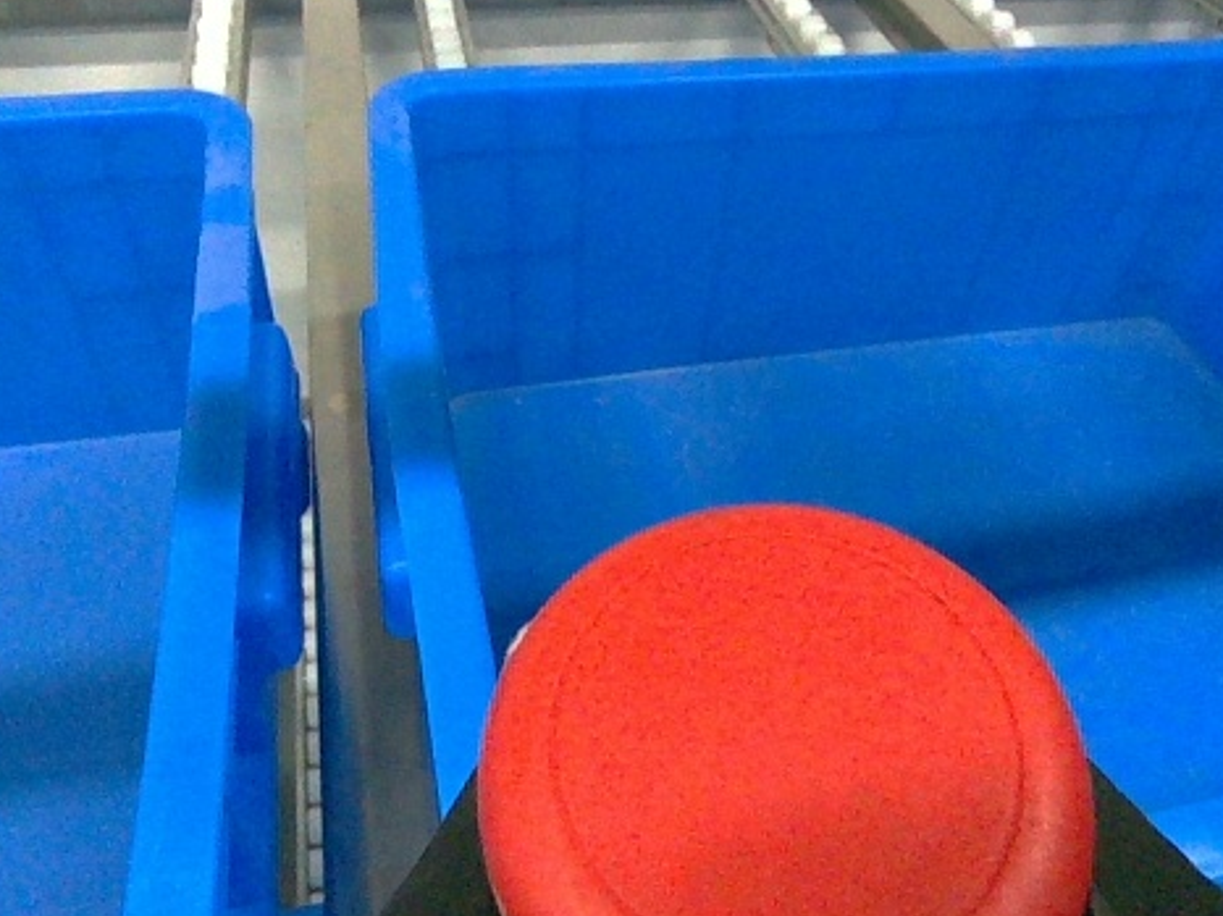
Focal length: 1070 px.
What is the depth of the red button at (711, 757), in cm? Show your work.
Physical size ≈ 3.8 cm
Edges: (481, 757), (1087, 757)
Size in the image = 1087 − 481 = 606 px
Distance from the camera = focal length × physical size ÷ size in the image = 1070 × 3.8 ÷ 606 = 6.7 cm
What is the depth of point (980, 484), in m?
0.492
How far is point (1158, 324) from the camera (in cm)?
57.7
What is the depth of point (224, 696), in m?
0.209
